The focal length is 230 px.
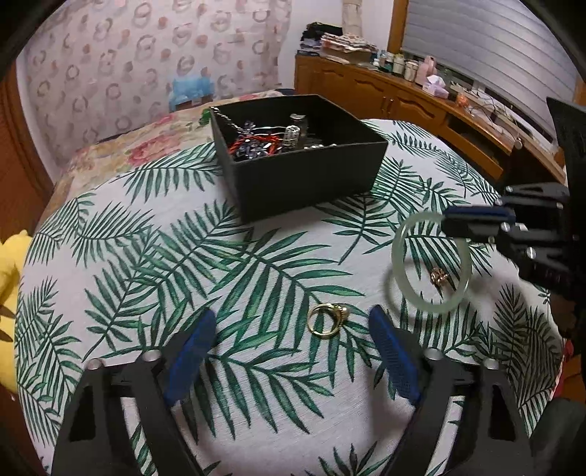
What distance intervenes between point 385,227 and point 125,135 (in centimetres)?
136.6

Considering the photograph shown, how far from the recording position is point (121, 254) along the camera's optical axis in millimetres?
148

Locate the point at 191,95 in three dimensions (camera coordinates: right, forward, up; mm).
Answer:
(-803, 1343, 1220)

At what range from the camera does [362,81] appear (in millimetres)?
1150

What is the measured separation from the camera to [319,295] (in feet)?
0.47

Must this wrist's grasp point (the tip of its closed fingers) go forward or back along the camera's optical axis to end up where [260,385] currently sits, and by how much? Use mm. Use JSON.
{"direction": "back", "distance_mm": 21}

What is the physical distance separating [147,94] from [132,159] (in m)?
1.06

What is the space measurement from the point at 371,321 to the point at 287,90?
1494 mm

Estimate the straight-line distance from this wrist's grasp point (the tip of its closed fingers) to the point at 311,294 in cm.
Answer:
1.9

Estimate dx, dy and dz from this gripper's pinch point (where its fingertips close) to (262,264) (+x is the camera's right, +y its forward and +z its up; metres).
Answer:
(-0.020, 0.023, 0.025)

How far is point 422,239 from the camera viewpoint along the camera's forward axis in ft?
0.58

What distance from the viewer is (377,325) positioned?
105 millimetres

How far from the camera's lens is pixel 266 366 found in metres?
0.12

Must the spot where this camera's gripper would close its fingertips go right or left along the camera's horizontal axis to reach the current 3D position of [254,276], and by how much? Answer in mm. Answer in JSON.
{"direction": "left", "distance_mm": 25}

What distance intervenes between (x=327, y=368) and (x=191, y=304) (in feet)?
0.31

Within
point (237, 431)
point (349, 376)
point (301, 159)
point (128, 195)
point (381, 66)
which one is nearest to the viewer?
point (237, 431)

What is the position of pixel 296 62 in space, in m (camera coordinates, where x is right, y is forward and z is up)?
(0.029, 1.577, 1.750)

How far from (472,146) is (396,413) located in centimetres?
122.2

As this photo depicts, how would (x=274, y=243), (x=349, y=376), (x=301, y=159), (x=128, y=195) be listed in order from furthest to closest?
1. (x=128, y=195)
2. (x=274, y=243)
3. (x=301, y=159)
4. (x=349, y=376)

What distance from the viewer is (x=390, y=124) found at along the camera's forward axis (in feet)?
1.06

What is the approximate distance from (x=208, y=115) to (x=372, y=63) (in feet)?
5.63

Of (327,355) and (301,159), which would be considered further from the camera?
(301,159)

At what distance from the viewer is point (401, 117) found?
1055 millimetres

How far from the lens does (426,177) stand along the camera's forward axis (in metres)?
0.23

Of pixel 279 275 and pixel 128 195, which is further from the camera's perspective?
pixel 128 195

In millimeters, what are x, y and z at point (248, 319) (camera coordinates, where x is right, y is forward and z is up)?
(-27, 131, -42)
